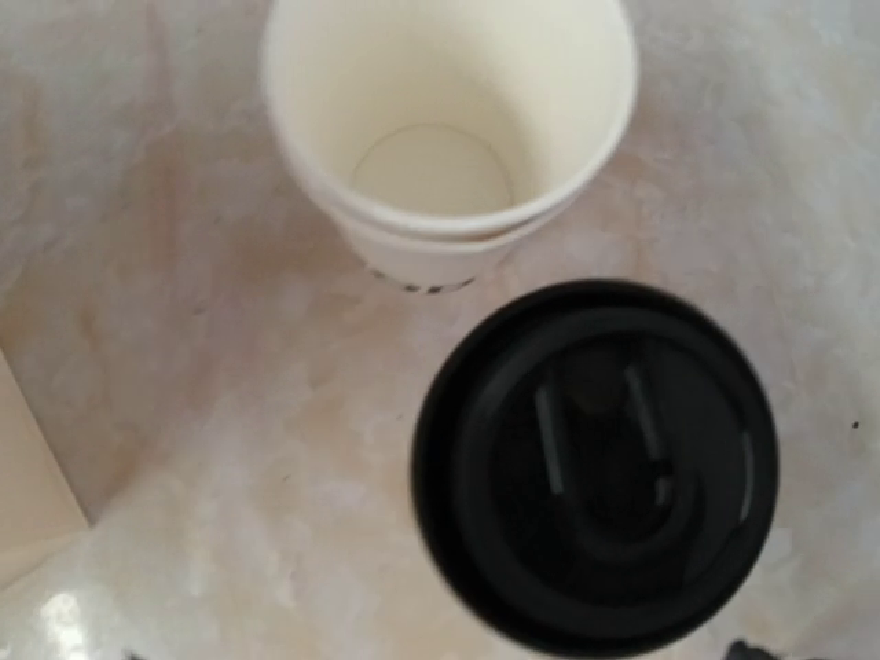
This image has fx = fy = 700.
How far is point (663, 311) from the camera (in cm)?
15.6
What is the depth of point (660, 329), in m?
0.15
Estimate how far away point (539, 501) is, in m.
0.15
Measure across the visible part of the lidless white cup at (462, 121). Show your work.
Real span ≈ 8.1 cm
Endpoints: (271, 121), (629, 121)
Span in pixels = 629 - 271 = 358 px
